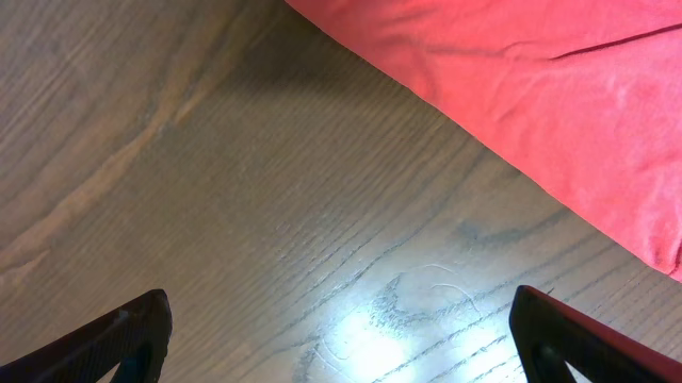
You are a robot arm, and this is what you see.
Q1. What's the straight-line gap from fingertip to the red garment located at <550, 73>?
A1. 20.4 cm

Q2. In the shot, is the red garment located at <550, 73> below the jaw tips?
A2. no

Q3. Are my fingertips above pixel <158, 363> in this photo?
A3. yes

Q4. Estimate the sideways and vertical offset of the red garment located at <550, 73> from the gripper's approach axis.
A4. right by 13.0 cm, up by 4.9 cm

